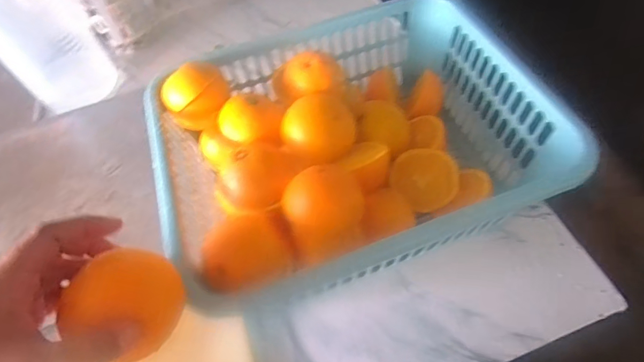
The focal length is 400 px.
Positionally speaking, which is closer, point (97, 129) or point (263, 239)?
point (263, 239)

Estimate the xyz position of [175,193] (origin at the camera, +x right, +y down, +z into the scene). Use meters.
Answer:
(-0.133, 0.011, 0.369)

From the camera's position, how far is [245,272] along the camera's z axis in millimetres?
330

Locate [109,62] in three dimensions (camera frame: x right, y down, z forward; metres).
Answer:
(-0.363, -0.203, 0.705)

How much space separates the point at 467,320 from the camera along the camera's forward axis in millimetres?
396

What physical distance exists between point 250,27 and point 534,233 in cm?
58.0

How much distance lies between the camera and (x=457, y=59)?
0.499 meters

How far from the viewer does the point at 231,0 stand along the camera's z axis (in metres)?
0.797

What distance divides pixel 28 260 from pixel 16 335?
0.041m

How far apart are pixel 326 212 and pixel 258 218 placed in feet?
0.206

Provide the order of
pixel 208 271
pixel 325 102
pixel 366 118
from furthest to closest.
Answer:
1. pixel 366 118
2. pixel 325 102
3. pixel 208 271

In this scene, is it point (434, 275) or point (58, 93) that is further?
point (58, 93)

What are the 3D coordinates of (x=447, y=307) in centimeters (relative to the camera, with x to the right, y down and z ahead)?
(12.9, 12.9, 40.4)

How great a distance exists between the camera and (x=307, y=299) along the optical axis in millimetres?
409

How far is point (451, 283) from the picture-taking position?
417 millimetres

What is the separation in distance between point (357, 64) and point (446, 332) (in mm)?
348

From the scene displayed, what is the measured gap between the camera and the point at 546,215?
44.6cm

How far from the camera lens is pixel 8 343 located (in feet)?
0.724

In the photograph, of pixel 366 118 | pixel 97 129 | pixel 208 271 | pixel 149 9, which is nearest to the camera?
pixel 208 271

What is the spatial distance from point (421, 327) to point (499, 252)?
122mm

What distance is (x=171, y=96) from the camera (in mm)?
437

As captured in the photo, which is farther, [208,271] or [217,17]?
[217,17]

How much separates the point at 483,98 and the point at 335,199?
9.78 inches
